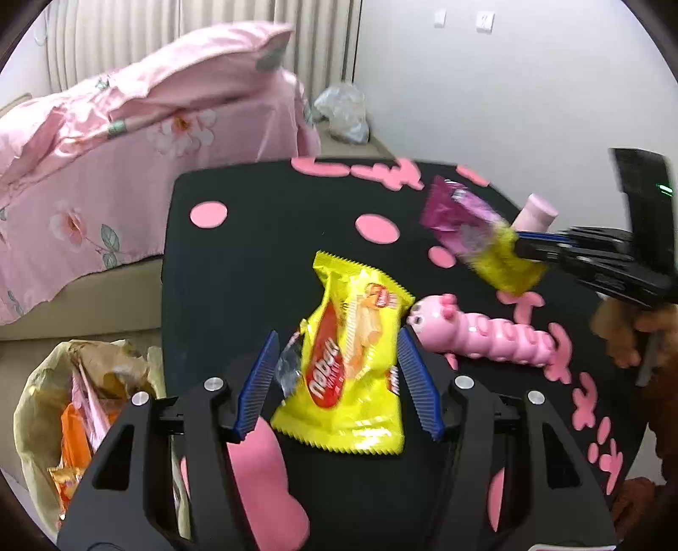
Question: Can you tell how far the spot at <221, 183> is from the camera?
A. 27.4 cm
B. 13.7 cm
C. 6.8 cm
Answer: A. 27.4 cm

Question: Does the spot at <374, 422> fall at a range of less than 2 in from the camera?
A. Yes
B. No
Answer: B. No

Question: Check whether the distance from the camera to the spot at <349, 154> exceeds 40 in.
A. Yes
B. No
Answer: A. Yes

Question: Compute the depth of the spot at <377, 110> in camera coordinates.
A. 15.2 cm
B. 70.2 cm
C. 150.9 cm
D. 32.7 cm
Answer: C. 150.9 cm

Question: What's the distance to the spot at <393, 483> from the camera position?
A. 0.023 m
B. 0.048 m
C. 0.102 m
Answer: C. 0.102 m

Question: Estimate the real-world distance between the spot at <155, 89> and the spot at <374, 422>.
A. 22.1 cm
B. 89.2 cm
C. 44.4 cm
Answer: C. 44.4 cm

